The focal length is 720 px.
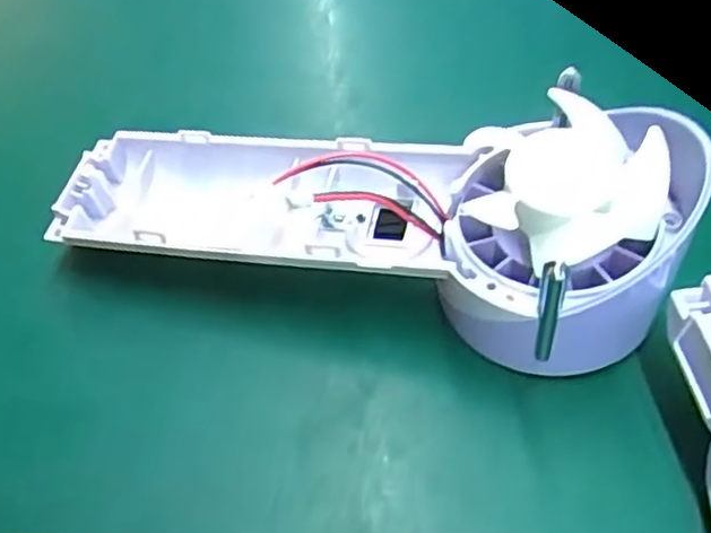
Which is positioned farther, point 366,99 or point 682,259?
point 366,99

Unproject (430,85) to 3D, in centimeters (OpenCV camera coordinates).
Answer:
(2.7, -6.5, 25.9)

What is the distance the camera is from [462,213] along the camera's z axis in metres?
0.19

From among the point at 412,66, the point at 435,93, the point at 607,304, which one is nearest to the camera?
the point at 607,304

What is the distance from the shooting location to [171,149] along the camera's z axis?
0.23 m

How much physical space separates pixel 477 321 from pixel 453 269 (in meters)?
0.02

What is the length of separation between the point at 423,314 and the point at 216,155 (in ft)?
0.26

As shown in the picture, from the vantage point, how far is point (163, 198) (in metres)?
0.25

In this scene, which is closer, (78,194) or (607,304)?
(607,304)

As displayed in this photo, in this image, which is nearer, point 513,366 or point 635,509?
point 635,509

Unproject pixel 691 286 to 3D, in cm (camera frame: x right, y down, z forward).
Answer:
(8.3, 0.5, 17.7)

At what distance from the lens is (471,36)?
0.23m

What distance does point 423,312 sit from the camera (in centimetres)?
21.4

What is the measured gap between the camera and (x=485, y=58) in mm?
246

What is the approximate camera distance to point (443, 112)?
0.28 m

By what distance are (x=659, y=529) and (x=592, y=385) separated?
3.9 centimetres

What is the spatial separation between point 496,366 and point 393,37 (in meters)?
0.10

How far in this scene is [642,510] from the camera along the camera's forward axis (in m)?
0.17

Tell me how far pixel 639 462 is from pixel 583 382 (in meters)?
0.03

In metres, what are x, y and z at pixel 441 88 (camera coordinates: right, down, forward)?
(0.032, -0.066, 0.265)

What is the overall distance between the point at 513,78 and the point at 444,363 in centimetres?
12.3

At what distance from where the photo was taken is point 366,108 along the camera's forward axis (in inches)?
11.05

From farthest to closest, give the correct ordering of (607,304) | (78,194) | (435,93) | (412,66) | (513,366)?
1. (435,93)
2. (412,66)
3. (78,194)
4. (513,366)
5. (607,304)
